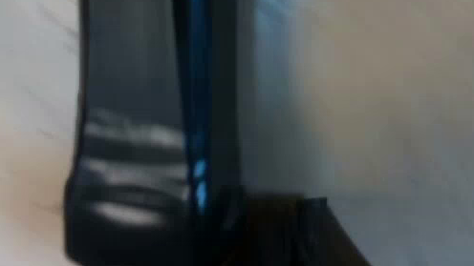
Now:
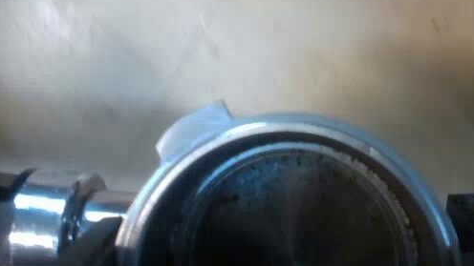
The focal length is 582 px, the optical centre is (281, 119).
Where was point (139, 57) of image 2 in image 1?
out of view
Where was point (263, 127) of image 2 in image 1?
out of view
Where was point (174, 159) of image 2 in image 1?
out of view
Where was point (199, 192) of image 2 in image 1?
out of view
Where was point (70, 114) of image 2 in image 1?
out of view
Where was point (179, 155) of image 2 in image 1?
out of view
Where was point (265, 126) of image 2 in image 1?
out of view
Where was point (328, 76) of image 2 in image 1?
out of view
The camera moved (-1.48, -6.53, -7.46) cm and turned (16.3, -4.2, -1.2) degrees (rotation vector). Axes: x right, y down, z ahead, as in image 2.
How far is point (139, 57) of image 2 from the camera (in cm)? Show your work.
Match in image 1: out of view, so can't triangulate
Depth ≈ 18.0 cm
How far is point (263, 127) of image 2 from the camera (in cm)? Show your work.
Match in image 1: out of view, so can't triangulate
Depth ≈ 9.9 cm
